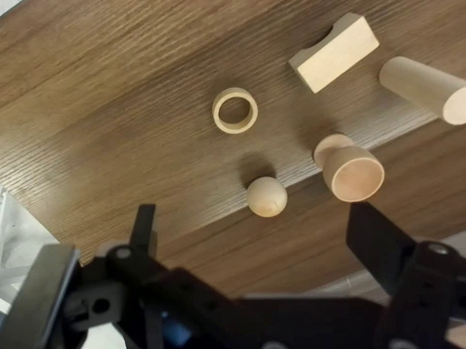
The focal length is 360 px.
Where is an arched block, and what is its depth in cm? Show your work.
Position in the image: (335, 53)
Edges: (324, 37), (348, 68)
Span in pixels = √((348 − 324)² + (68 − 37)²) = 39 px
True span ≈ 3.3 cm
Depth = focal length × true span ÷ span in pixels = 360 × 3.3 ÷ 39 = 30.5 cm
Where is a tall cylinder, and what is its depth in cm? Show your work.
Position in the image: (432, 89)
Edges: (425, 108), (440, 70)
Span in pixels = √((440 − 425)² + (108 − 70)²) = 41 px
True span ≈ 3.0 cm
Depth = focal length × true span ÷ span in pixels = 360 × 3.0 ÷ 41 = 26.3 cm
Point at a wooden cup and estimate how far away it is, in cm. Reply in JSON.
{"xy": [357, 175], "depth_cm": 32.7}
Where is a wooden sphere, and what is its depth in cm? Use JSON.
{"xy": [266, 196], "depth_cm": 35.2}
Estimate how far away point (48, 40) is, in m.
0.306
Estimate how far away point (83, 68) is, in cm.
31.8
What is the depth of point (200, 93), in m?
0.332
